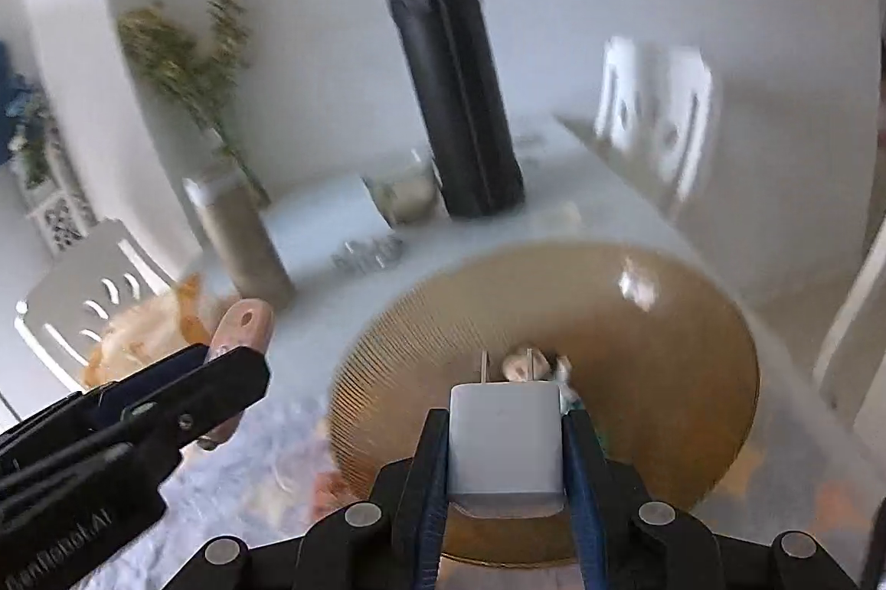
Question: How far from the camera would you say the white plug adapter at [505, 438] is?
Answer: 4.2 inches

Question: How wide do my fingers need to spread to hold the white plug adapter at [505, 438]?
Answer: 1.0 inches

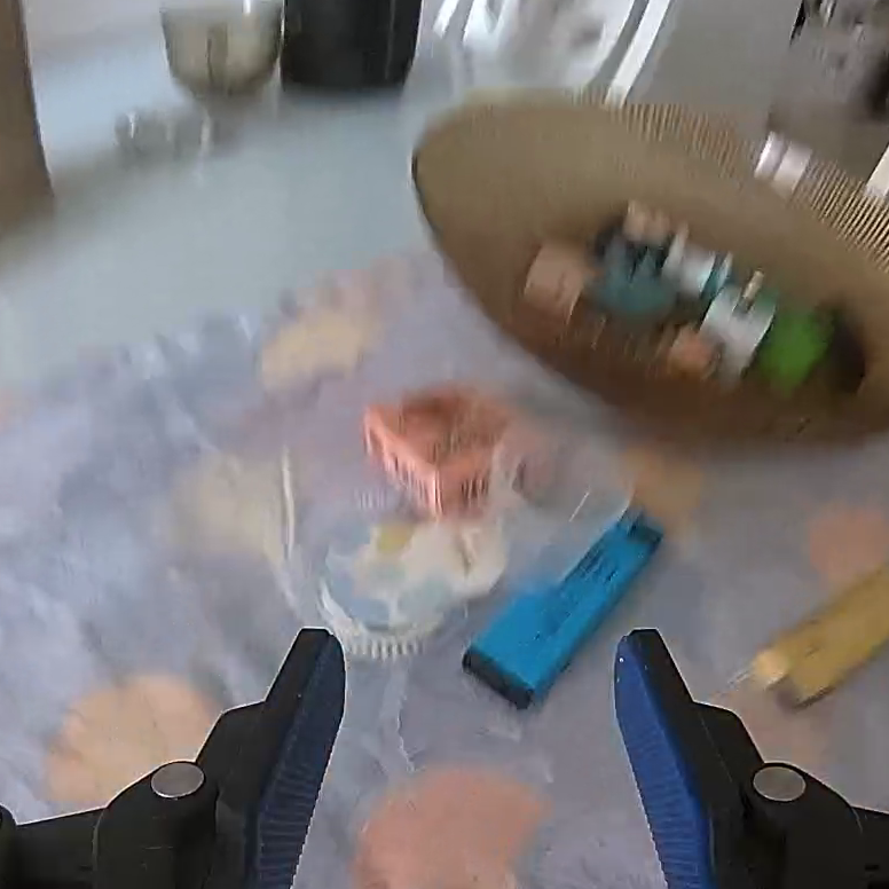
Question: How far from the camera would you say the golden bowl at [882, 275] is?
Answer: 12.5 inches

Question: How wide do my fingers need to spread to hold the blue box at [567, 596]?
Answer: 0.9 inches

